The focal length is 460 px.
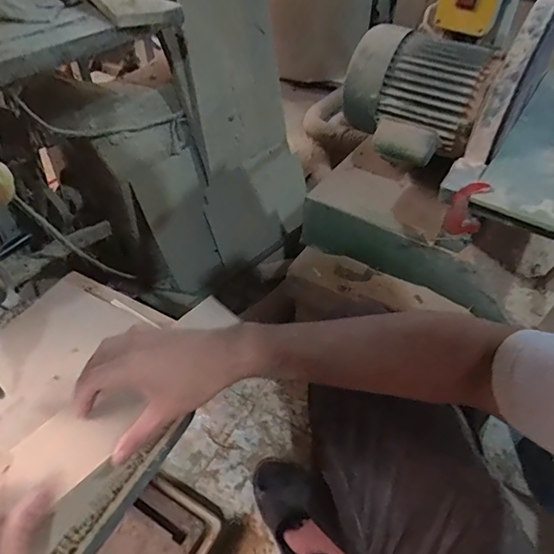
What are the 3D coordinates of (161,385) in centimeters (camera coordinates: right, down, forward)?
(-9.5, 8.9, 37.4)

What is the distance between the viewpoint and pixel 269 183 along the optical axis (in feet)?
4.031

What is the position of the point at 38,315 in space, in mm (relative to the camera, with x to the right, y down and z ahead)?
(-269, 44, 514)

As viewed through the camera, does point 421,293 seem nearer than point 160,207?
Yes

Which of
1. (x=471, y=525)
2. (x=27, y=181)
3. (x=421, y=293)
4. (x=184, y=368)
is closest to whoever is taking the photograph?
(x=184, y=368)

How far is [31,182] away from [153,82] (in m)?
0.398

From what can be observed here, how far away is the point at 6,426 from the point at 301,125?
1579 millimetres

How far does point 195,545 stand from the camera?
79.6cm

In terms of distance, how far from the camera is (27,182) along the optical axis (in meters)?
0.946

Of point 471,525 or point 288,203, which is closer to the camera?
point 471,525

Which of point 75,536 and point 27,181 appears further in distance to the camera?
point 27,181

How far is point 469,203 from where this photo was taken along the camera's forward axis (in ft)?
1.873

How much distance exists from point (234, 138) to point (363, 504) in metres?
0.942

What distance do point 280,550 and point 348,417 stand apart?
52.0 centimetres

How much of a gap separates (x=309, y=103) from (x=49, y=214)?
5.091 ft

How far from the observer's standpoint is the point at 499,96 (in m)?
0.598

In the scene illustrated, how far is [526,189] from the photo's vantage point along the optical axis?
1.900 feet

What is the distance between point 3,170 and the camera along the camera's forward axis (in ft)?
1.470

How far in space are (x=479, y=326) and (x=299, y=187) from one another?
93.8cm

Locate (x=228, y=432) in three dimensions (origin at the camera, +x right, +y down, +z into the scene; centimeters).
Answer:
(-10.5, 33.8, 99.1)

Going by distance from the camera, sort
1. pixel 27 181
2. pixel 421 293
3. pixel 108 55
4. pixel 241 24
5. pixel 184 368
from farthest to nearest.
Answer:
pixel 108 55
pixel 241 24
pixel 27 181
pixel 421 293
pixel 184 368

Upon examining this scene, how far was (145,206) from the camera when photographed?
42.91 inches

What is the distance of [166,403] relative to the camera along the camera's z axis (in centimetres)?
37.5
